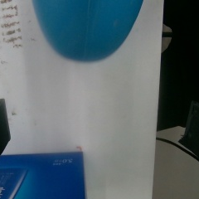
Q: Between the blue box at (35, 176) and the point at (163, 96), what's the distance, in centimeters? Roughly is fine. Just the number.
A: 35
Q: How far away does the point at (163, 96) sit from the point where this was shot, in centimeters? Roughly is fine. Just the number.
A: 46
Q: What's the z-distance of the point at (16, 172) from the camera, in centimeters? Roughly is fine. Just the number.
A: 28
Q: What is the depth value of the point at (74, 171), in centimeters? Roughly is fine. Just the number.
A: 29
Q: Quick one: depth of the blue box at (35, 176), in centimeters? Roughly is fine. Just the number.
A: 27
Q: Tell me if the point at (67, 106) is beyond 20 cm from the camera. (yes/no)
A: Yes
